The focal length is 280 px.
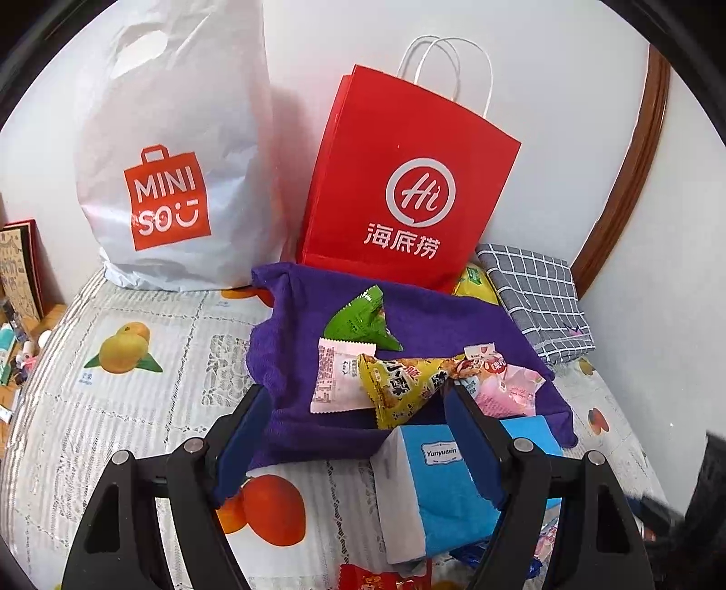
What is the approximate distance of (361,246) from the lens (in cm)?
32.6

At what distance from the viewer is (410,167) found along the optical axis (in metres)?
0.266

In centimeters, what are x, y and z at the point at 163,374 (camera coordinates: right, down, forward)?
(-16.7, 5.1, 19.2)

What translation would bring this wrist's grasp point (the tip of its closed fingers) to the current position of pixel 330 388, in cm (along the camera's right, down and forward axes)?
(-2.3, 2.5, 9.2)

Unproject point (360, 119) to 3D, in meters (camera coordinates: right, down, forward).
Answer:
(0.002, -0.191, 0.223)

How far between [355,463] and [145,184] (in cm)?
30.9

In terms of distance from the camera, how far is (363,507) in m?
0.164

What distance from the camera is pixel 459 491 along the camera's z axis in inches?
5.23

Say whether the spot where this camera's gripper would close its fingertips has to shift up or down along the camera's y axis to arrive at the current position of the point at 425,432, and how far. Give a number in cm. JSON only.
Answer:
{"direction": "down", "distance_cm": 4.0}

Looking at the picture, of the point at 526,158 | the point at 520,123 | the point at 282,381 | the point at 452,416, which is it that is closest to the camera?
the point at 452,416

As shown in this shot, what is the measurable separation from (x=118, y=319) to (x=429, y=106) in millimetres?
389

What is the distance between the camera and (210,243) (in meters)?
0.241

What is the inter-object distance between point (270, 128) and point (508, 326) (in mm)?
403

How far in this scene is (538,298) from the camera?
455 millimetres

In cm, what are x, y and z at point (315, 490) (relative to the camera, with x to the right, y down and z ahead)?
(-3.0, 12.3, 16.6)

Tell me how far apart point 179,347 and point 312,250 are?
18.4cm

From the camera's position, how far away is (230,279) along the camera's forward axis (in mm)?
289

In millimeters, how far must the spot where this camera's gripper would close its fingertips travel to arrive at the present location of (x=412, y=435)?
60

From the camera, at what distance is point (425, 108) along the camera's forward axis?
0.222 m

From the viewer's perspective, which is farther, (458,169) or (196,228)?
(458,169)

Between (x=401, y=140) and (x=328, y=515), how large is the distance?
0.335m

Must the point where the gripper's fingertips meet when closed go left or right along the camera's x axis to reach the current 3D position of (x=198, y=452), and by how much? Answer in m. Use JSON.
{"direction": "left", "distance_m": 0.048}

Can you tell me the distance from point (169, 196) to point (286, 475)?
260mm

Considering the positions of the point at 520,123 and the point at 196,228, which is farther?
the point at 520,123

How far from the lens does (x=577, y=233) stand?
0.514m

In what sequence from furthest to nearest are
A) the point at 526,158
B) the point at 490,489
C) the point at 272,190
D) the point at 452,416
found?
the point at 526,158, the point at 272,190, the point at 452,416, the point at 490,489

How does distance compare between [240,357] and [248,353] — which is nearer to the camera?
[248,353]
